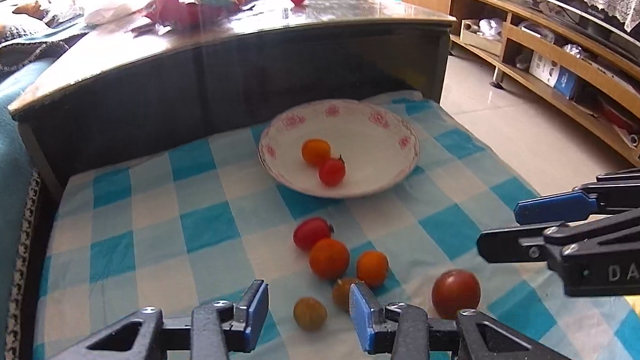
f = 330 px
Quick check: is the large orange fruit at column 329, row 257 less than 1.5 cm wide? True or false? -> false
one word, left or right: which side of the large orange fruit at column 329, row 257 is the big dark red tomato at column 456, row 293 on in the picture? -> right
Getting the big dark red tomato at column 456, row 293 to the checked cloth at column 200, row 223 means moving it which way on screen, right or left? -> left
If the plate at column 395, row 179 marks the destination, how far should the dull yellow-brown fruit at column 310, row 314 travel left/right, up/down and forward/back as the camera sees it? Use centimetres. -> right 8.6 cm; up 10.9 cm; forward 8.5 cm
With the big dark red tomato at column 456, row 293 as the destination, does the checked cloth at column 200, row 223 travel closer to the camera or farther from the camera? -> closer
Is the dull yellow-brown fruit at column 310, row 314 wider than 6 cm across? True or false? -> false
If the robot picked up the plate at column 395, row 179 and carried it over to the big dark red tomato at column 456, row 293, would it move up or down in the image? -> down
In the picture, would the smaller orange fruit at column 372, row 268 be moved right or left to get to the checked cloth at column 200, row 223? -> left
